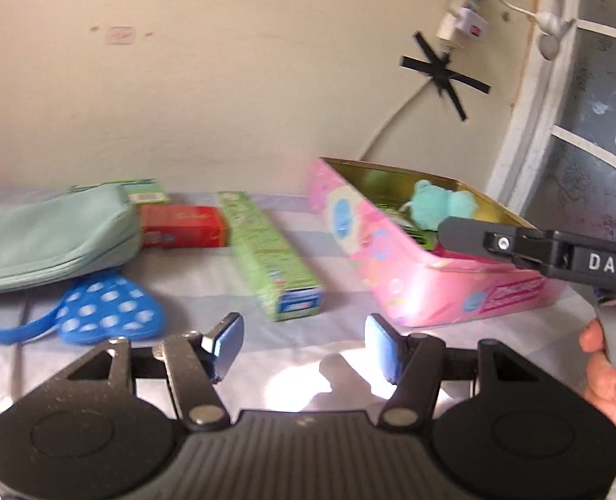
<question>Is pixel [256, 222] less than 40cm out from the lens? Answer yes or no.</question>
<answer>yes</answer>
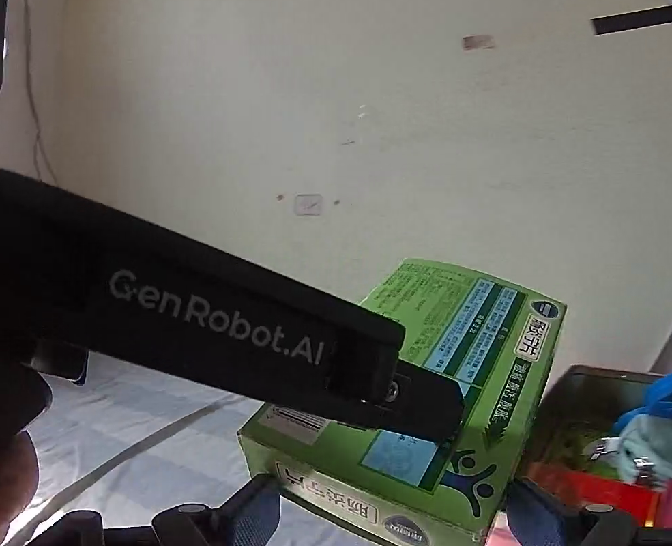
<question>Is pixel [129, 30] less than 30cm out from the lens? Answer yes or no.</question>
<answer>no</answer>
